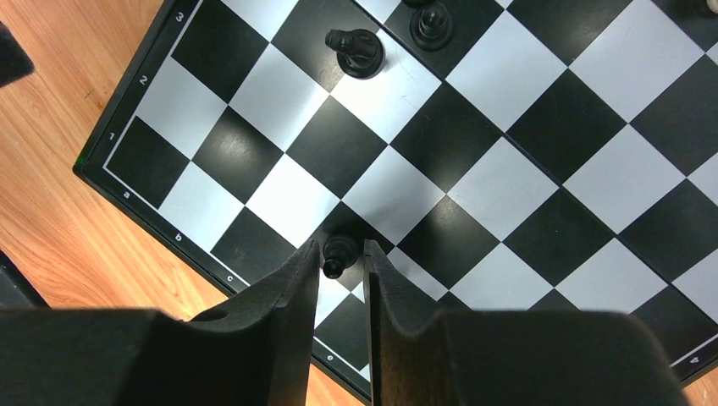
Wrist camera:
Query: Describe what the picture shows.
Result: A dark two-fingered gripper reaches down around a black chess piece on a black and white chessboard, which lies on a light wooden surface with a few other black pieces on the board.
Query: How distant is the point at (339, 50) from the standing black pawn @ (339, 254)? A rough figure will do.
Result: 8 cm.
Query: What's the length of the vector from the point at (339, 326) to the point at (632, 75)? A rough figure will do.
Result: 16 cm.
Query: Depth check: is the point at (661, 205) in front of the point at (339, 326) from the camera's point of view?
Result: Yes.
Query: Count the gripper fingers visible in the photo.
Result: There are two gripper fingers.
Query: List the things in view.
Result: A chessboard, several black chess pieces, a dark gripper, a wooden surface and parts of dark objects at the left edge.
Query: What's the distance from my viewpoint to the point at (379, 117)? A rough figure will do.
Result: 15 cm.
